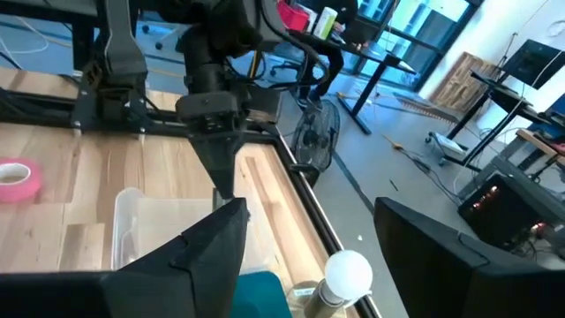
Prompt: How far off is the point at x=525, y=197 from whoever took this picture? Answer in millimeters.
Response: 2269 millimeters

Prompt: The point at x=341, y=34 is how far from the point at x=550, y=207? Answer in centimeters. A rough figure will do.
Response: 220 centimeters

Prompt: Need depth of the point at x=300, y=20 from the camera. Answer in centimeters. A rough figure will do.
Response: 224 centimeters

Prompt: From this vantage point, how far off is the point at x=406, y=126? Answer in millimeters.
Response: 3961 millimeters

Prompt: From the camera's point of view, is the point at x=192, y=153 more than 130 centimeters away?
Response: no

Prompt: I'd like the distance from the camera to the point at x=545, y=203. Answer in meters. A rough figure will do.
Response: 2.21 meters

